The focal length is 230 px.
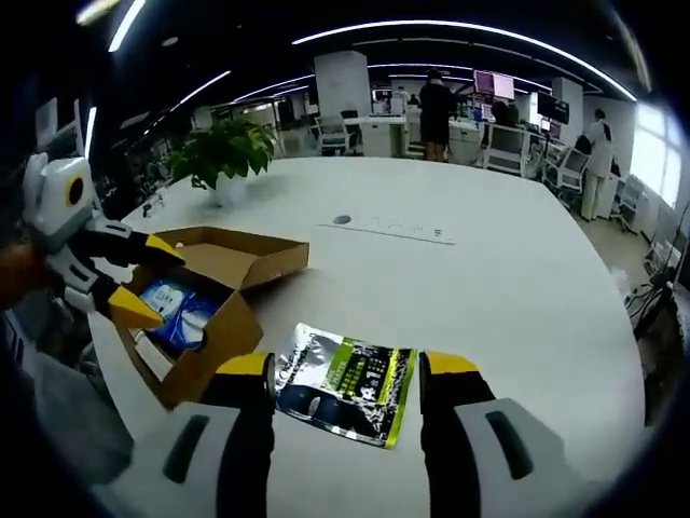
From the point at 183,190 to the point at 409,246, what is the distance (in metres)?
1.342

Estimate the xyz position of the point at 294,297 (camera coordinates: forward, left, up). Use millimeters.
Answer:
(341, 78, -66)

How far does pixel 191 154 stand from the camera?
505mm

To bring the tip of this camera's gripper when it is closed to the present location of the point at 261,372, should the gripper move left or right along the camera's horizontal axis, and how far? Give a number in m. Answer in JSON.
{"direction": "left", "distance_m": 0.047}

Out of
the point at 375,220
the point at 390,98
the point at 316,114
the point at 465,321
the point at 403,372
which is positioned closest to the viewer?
the point at 403,372

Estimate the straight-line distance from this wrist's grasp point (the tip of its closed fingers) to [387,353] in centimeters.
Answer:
14.4

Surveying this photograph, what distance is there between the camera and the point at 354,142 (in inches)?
124.93

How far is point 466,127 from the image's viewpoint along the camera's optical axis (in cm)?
216.7

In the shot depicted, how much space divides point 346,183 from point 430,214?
31.2 centimetres

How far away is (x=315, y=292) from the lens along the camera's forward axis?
346mm

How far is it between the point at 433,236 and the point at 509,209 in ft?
0.968

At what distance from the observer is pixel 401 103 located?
4.357 meters

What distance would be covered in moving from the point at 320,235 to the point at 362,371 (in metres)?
0.303

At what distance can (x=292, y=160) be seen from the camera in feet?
3.659

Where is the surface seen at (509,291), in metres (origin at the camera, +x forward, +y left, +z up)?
(0.292, -0.262, -0.059)

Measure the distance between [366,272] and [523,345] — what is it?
0.891 feet

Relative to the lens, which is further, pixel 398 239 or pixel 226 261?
pixel 398 239

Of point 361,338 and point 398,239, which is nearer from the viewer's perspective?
point 361,338

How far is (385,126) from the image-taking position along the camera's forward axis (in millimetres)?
2687

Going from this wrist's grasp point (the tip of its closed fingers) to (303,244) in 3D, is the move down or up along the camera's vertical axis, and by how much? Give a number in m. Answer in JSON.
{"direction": "up", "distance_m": 0.072}

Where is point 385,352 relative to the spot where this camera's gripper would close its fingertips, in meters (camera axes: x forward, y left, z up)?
(0.125, -0.037, -0.062)

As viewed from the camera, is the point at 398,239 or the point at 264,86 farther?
the point at 264,86

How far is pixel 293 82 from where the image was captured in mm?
4504

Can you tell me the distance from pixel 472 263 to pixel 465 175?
52.0 centimetres

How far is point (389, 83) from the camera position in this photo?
15.263 feet

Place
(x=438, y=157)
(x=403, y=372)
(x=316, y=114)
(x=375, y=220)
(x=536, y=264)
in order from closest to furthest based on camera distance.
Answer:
(x=403, y=372) → (x=536, y=264) → (x=375, y=220) → (x=438, y=157) → (x=316, y=114)

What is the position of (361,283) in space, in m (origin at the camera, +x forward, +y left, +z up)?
(0.352, -0.025, -0.044)
